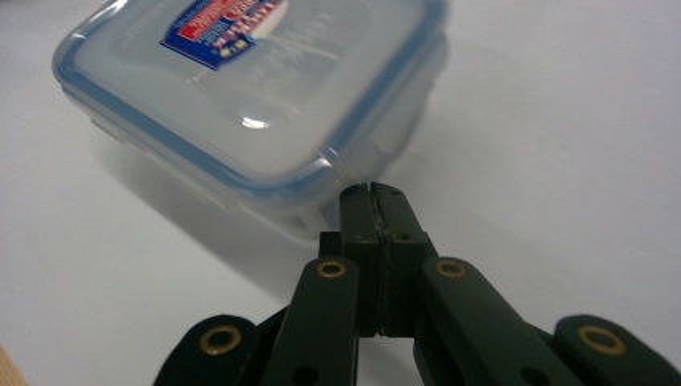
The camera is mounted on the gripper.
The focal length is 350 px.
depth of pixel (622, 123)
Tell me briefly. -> About 13cm.
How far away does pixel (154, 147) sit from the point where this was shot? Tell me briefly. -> That's 9cm.
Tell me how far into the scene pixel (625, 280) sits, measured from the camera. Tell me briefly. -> Its depth is about 11cm.
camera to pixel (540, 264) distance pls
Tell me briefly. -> Maybe 11cm.
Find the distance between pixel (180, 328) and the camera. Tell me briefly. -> Depth: 13cm.
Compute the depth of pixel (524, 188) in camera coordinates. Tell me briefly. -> 13cm.
